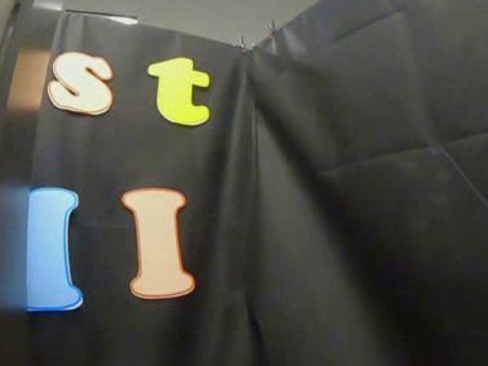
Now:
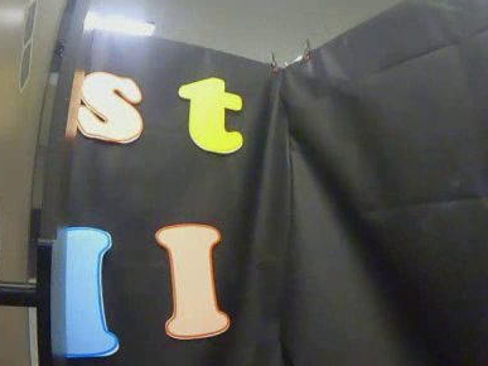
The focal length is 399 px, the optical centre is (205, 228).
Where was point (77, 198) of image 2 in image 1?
[44, 162]
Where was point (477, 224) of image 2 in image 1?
[426, 171]
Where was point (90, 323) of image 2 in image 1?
[54, 277]
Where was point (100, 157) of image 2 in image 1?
[69, 126]
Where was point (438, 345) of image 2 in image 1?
[397, 295]
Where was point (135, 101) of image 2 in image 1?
[106, 78]
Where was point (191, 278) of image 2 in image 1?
[155, 239]
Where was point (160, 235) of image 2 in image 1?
[126, 198]
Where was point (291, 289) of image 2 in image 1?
[256, 253]
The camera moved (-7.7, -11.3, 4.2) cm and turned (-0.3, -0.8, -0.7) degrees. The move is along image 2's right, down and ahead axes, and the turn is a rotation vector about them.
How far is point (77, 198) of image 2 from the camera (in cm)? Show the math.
In image 1: (44, 162)
Lens distortion: too large to triangulate
Depth ≈ 88.5 cm
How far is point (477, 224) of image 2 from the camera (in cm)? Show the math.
In image 1: (426, 171)
Lens distortion: too large to triangulate
Depth ≈ 63.2 cm
